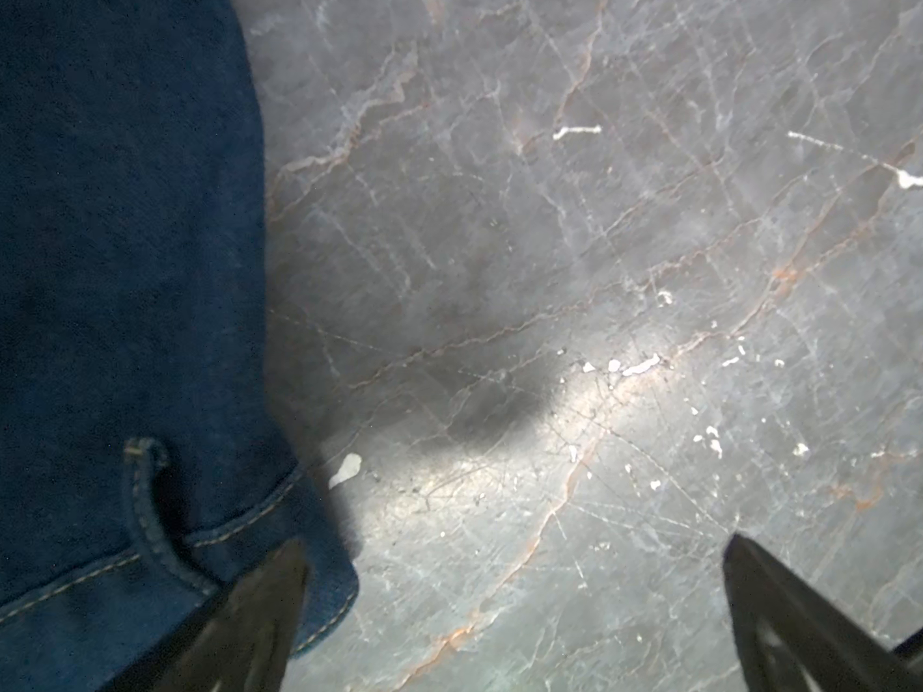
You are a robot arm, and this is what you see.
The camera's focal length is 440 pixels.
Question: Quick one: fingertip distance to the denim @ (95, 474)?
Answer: 10.0 centimeters

